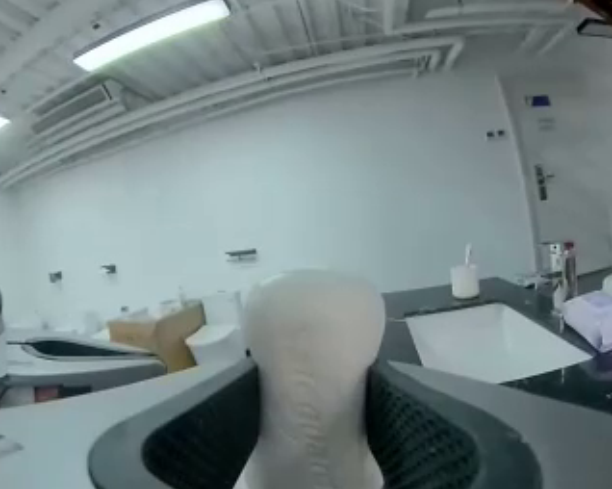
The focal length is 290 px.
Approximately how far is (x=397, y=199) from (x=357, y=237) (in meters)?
0.526

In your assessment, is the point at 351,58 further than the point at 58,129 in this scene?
No

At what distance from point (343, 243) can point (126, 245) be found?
2530mm

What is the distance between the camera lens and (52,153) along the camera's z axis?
281.9 centimetres

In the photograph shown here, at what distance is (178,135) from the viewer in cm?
297.3

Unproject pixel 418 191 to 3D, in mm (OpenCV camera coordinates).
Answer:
(1056, -489, 2580)

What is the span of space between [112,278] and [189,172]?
1664 millimetres

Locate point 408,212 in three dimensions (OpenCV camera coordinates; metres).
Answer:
(0.961, -0.290, 2.604)

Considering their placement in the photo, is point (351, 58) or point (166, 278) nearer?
point (351, 58)

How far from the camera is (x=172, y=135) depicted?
9.799 ft

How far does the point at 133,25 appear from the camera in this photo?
1415 millimetres

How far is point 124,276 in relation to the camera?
3187 millimetres

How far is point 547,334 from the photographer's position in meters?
0.517

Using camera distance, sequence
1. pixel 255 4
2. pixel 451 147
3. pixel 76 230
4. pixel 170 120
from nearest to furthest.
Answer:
1. pixel 255 4
2. pixel 451 147
3. pixel 170 120
4. pixel 76 230

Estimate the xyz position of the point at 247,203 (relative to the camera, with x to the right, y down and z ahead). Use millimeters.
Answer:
(-591, -412, 2865)

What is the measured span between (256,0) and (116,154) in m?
2.513

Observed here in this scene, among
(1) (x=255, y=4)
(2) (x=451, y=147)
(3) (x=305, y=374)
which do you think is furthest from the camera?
(2) (x=451, y=147)

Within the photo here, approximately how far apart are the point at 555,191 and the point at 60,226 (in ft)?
19.763

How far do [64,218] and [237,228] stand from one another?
2.705 m

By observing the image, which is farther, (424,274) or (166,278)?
(166,278)

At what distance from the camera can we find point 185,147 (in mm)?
2962

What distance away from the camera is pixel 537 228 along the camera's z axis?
238.1 cm

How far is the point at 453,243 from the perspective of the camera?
2545 mm
